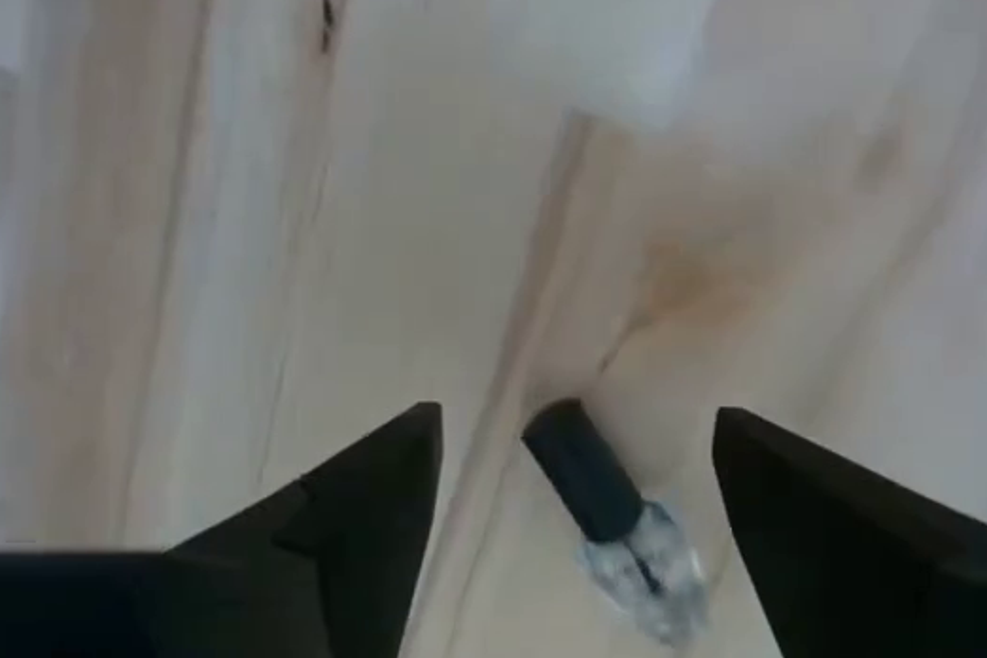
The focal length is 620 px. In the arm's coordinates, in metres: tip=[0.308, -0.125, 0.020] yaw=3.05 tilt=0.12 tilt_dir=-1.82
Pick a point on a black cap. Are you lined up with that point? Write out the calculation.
Black cap: at (568, 447)
Going straight down, the gripper lands at: (562, 370)
Offset right in the image ~ 0.000 m
Offset up in the image ~ -0.016 m
Image right, in the arm's axes = (cos(yaw), sin(yaw)) = (cos(3.05), sin(3.05)) = (-0.996, 0.091)
Image up, in the arm's axes = (-sin(yaw), cos(yaw)) = (-0.091, -0.996)
Move = offset right * image right + offset up * image up = 0.000 * (-0.996, 0.091) + (-0.016) * (-0.091, -0.996) = (0.001, 0.016) m
Goal = tip + move = (0.308, -0.125) + (0.001, 0.016) = (0.309, -0.109) m
Length of the move = sqrt(0.001**2 + 0.016**2) = 0.016 m
Lined up (within 0.02 m)? 0.016 < 0.02, so yes
